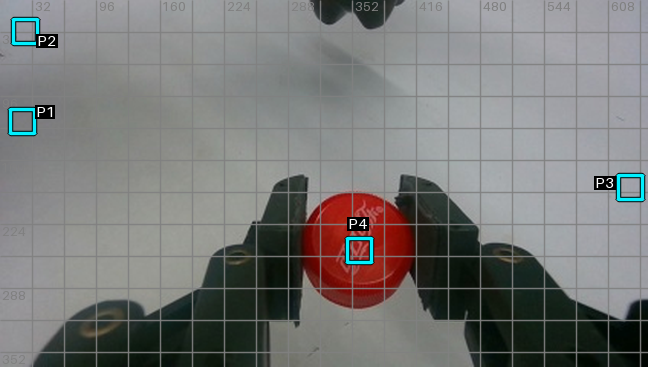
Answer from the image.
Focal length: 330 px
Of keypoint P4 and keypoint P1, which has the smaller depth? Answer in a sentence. In the comparison between keypoint P4 and keypoint P1, the closer to the camera is keypoint P4.
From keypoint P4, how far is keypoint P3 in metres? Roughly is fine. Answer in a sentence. The straight-line distance between keypoint P4 and keypoint P3 is 0.18 m.
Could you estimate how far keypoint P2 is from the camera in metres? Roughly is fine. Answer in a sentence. Relative to the camera, keypoint P2 sits at a depth of 0.28 m.
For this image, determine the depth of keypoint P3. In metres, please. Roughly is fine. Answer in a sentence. The camera depth at keypoint P3 is 0.18 m.
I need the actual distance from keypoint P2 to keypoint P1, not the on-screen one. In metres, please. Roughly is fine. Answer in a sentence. The actual distance between keypoint P2 and keypoint P1 is close to 0.11 m.
